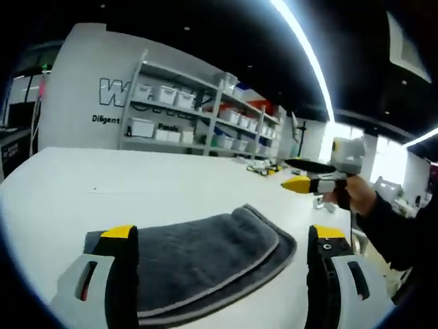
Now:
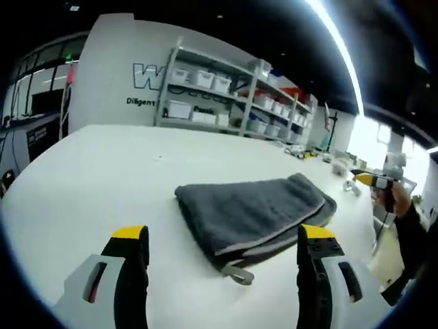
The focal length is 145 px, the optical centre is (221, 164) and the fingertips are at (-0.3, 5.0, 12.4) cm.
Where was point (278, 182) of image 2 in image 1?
[213, 223]
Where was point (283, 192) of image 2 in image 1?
[216, 238]
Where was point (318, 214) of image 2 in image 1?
[266, 264]
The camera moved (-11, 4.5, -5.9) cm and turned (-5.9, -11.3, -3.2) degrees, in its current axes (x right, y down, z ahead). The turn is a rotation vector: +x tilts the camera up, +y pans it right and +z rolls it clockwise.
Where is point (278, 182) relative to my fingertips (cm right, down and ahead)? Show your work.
In image 1: (213, 223)
Lens distortion: too large to triangulate
Depth by eye ≈ 35.0 cm
Right of the camera ≈ 14.6 cm
Down from the camera ≈ 4.7 cm
From the fingertips = (right, down, depth) - fingertips = (14.6, 4.7, 35.0) - (-0.3, 5.0, 12.4) = (14.9, -0.3, 22.6) cm
Between the fingers? no
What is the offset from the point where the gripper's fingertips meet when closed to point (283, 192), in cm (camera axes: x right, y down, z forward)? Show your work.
In image 1: (216, 238)
Lens distortion: too large to triangulate
Depth by eye ≈ 30.5 cm
Right of the camera ≈ 14.3 cm
Down from the camera ≈ 6.5 cm
From the fingertips = (right, down, depth) - fingertips = (14.3, 6.5, 30.5) - (-0.3, 5.0, 12.4) = (14.6, 1.5, 18.1) cm
Between the fingers? no
